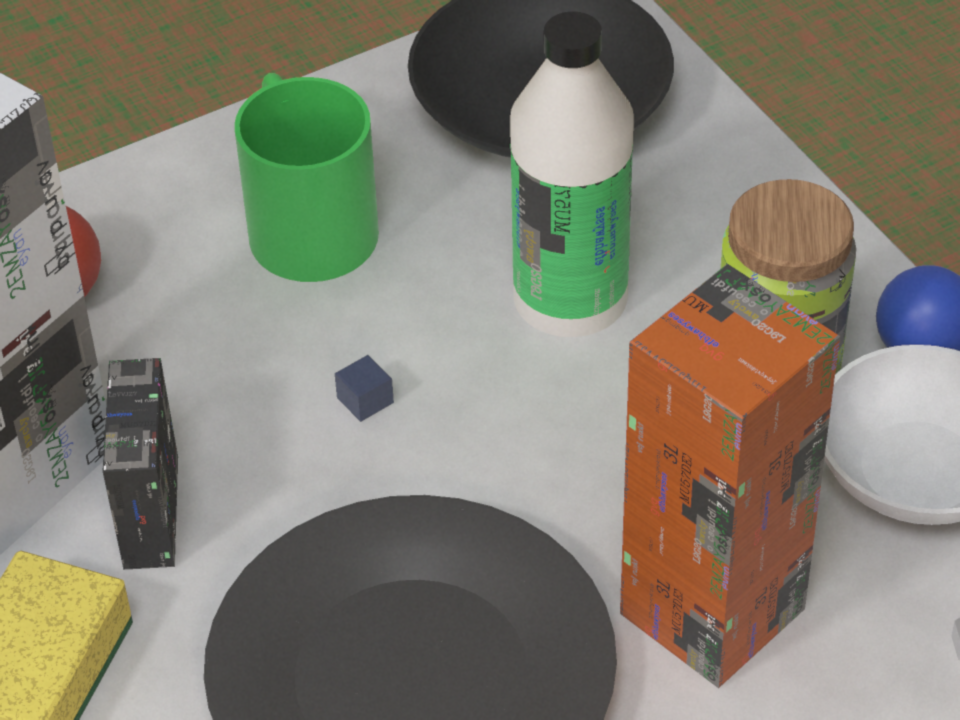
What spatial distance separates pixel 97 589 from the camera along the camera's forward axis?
124.4 cm

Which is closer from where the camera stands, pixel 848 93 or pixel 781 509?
pixel 781 509

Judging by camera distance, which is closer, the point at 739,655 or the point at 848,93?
the point at 739,655

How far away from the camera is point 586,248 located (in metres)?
1.350

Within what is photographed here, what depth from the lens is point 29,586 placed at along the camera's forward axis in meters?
1.246

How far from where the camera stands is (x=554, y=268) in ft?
4.469

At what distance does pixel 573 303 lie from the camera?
4.530 ft

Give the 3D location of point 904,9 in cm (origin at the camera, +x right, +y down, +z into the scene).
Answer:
(50.6, -41.8, 294.3)

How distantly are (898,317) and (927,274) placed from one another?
29mm

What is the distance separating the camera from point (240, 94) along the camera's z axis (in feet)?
9.408

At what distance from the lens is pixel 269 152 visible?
1.446 m

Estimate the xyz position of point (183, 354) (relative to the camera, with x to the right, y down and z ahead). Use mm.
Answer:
(-168, -3, 1399)

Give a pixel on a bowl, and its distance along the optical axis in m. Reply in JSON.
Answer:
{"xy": [505, 52], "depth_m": 1.557}

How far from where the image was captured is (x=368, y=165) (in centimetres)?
140.2

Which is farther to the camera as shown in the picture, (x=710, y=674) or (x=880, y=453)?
(x=880, y=453)

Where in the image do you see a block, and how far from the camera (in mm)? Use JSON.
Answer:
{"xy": [364, 388], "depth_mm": 1349}

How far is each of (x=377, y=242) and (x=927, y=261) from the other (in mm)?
1326

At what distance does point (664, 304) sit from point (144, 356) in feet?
0.978
